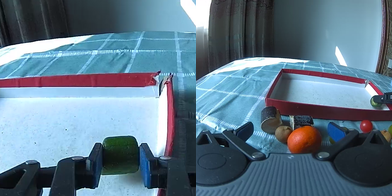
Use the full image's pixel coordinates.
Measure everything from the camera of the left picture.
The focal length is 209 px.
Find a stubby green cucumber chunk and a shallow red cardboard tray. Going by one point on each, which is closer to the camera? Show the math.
Stubby green cucumber chunk: pixel (120, 158), depth ≈ 13.3 cm
Shallow red cardboard tray: pixel (67, 81), depth ≈ 29.1 cm
Compare the depths: 13.3 < 29.1
Closer: stubby green cucumber chunk
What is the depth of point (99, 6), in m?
1.137
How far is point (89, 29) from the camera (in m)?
1.247
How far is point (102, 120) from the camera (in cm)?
24.8
